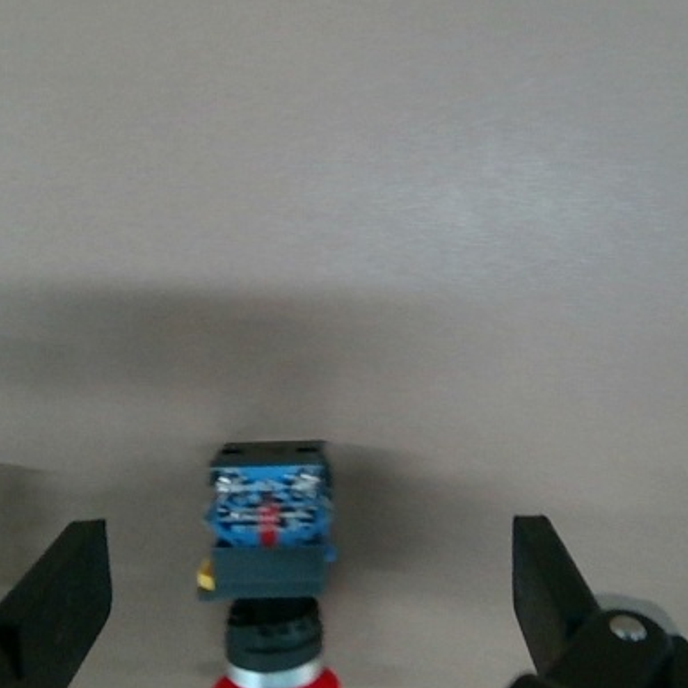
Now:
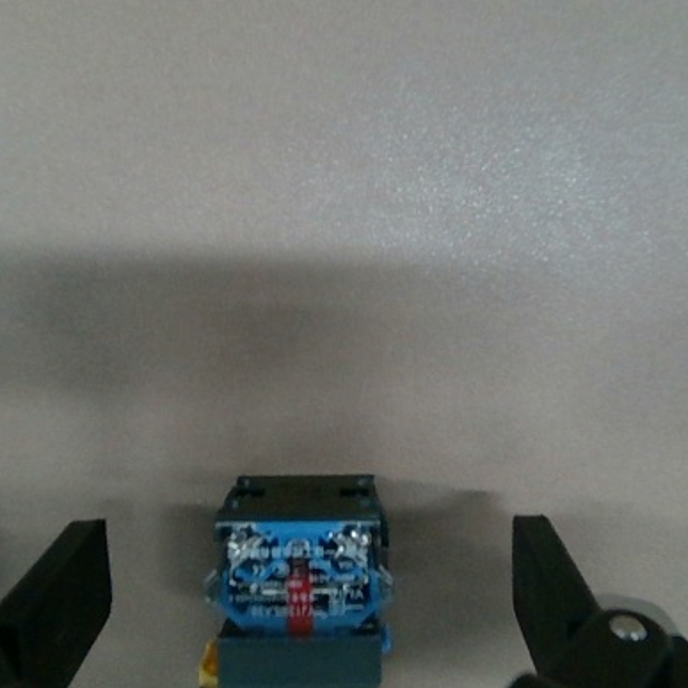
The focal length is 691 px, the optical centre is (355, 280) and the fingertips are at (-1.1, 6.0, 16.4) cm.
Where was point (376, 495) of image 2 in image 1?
[324, 451]
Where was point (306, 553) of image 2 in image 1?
[272, 488]
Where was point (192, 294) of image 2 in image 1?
[190, 312]
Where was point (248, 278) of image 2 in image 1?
[234, 301]
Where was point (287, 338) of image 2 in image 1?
[264, 343]
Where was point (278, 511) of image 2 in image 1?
[252, 461]
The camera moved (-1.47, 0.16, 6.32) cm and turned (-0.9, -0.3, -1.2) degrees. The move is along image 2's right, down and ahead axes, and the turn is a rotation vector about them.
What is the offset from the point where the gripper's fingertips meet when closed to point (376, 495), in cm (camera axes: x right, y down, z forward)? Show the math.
Same point in image 1: (324, 451)
Lens distortion: small
Corrected for the turn = (324, 451) rotated by (0.9, 0.3, 1.2) degrees = (324, 439)
Parallax in y = 439 − 495 = -56 px
Pixels from centre = 439 − 280 = 159 px
Depth = (focal length × move down − pixels from centre × move ahead) / parallax = (691 × 0.16 − 159 × 6.32) / (-56) = (110.56 − 1004.88) / (-56) = -894.32 / (-56) = 16.0 cm
Right of the camera = (x − centre x) × depth / focal length = (376 − 355) × 16.0 / 691 = 0.5 cm
Down from the camera = (y − centre y) × depth / focal length = (495 − 280) × 16.0 / 691 = 5.0 cm
Offset = (right, down, depth) − fingertips = (0.5, 5.0, 16.0) − (-1.1, 6.0, 16.4) = (1.6, -1.0, -0.4) cm
If I closed now, would that point be between the fingertips? maybe
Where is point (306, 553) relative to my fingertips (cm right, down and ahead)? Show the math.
Same point in image 1: (272, 488)
Lens distortion: small
Corrected for the turn = (272, 488) rotated by (0.9, 0.3, 1.2) degrees = (272, 474)
Parallax in y = 474 − 553 = -79 px
Pixels from centre = 474 − 280 = 194 px
Depth = (focal length × move down − pixels from centre × move ahead) / parallax = (691 × 0.16 − 194 × 6.32) / (-79) = (110.56 − 1226.08) / (-79) = -1115.52 / (-79) = 14.1 cm
Right of the camera = (x − centre x) × depth / focal length = (306 − 355) × 14.1 / 691 = -1.0 cm
Down from the camera = (y − centre y) × depth / focal length = (553 − 280) × 14.1 / 691 = 5.6 cm
Offset = (right, down, depth) − fingertips = (-1.0, 5.6, 14.1) − (-1.1, 6.0, 16.4) = (0.1, -0.4, -2.3) cm
If I closed now, would that point be between the fingertips? yes
